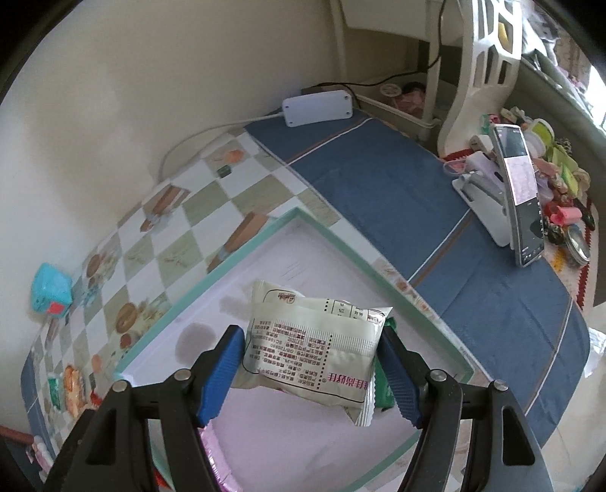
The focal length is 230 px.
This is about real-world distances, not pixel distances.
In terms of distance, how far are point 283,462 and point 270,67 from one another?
0.563 metres

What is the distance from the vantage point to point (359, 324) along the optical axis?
104 millimetres

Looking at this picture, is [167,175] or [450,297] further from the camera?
[167,175]

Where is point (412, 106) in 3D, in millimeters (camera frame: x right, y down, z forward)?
(236, -362, 393)

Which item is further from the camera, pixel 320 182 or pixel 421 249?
pixel 320 182

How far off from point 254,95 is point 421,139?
1.026 ft

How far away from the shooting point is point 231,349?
9.5cm

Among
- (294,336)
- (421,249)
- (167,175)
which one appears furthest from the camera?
(167,175)

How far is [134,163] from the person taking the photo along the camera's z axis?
0.939 ft

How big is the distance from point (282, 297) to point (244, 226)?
0.562 feet

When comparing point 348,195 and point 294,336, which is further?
point 348,195

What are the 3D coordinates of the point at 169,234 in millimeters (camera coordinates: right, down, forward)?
(-192, -45, 284)

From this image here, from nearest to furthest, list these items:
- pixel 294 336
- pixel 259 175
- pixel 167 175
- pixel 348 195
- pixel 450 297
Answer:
pixel 294 336 → pixel 450 297 → pixel 348 195 → pixel 259 175 → pixel 167 175

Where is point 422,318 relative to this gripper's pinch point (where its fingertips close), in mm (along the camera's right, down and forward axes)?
(93, 6, 42)

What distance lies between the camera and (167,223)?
294mm

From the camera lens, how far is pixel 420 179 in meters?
0.263

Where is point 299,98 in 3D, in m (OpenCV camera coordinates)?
(-0.013, -0.278, 0.314)

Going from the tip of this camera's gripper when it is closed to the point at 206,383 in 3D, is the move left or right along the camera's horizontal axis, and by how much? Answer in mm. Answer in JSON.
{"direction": "left", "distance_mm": 36}

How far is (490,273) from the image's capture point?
199 mm

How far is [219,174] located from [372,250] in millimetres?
252

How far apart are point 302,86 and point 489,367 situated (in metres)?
0.546

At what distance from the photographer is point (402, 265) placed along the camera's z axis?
219 millimetres

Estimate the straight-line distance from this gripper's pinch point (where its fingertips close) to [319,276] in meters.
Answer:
0.099

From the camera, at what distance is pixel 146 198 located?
0.321 m

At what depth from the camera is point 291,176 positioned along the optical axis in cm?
28.8

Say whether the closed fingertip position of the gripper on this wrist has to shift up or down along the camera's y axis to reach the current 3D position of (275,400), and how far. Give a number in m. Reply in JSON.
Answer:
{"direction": "down", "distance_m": 0.081}

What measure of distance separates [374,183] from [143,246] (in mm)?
336
